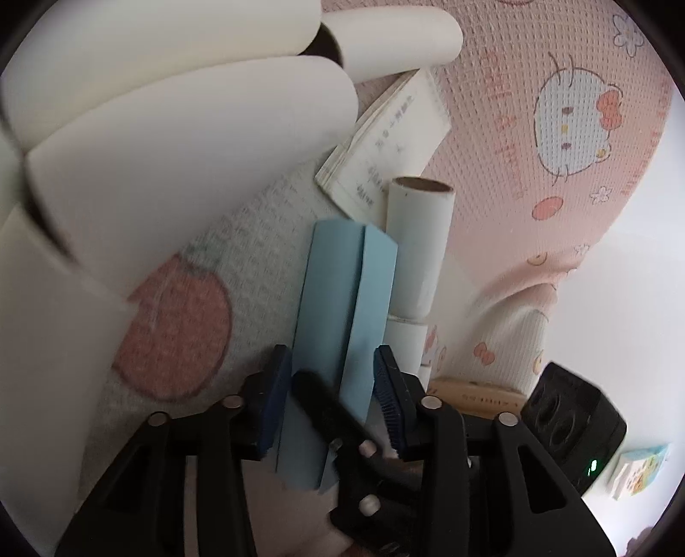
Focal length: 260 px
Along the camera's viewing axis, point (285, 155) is 6.4 cm out.
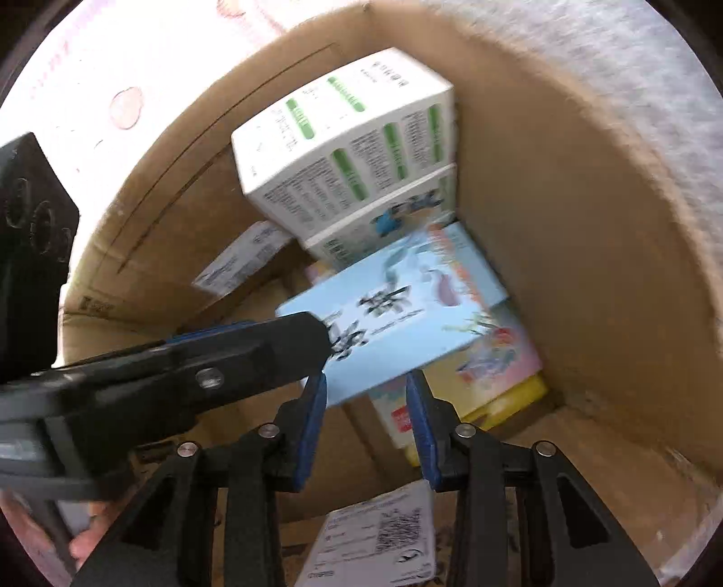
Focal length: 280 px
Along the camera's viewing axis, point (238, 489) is 5.5 cm out.
